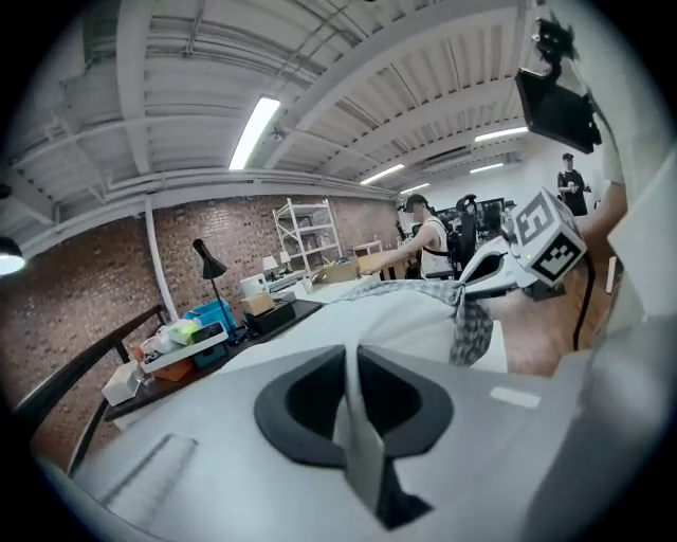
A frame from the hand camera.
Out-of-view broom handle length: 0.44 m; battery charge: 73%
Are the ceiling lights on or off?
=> The ceiling lights are on.
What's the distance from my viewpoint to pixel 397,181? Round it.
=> Approximately 5.3 m
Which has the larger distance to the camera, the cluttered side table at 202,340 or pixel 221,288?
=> Pixel 221,288
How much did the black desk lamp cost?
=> The photo can't show what the lamp cost.
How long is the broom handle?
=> 0.44 m
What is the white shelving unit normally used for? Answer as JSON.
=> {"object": "white shelving unit", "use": "storing and displaying items"}
